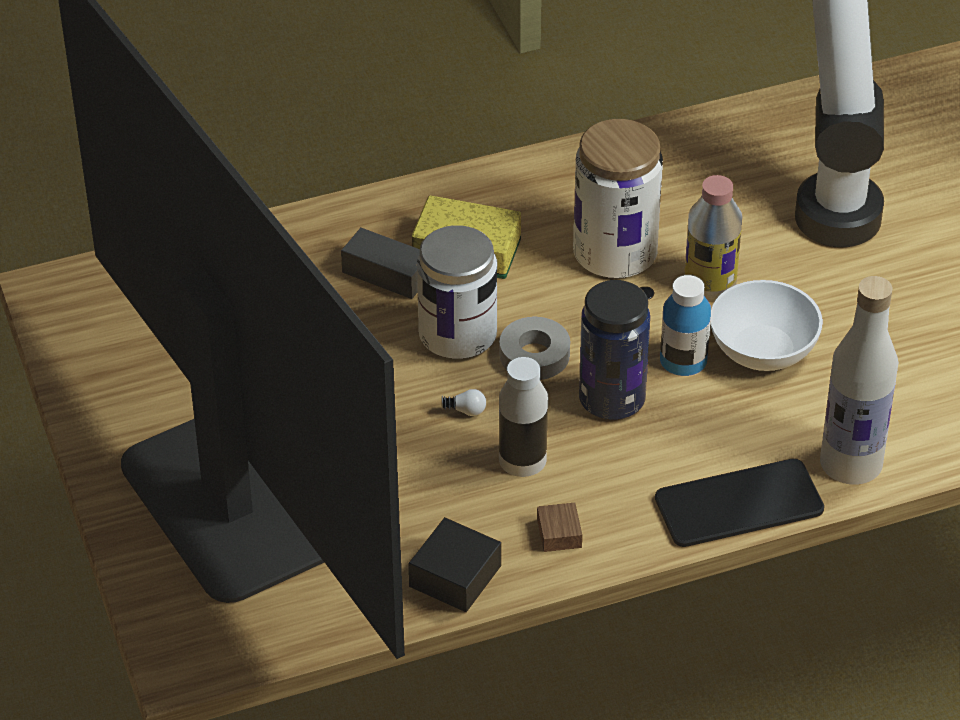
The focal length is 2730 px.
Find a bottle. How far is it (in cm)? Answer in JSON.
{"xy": [861, 390], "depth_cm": 249.2}
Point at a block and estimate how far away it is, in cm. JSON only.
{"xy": [559, 527], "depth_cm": 252.4}
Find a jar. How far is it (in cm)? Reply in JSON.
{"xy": [614, 349], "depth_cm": 256.6}
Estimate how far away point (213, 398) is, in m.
2.426
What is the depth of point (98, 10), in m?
2.381
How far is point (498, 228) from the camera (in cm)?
277.7
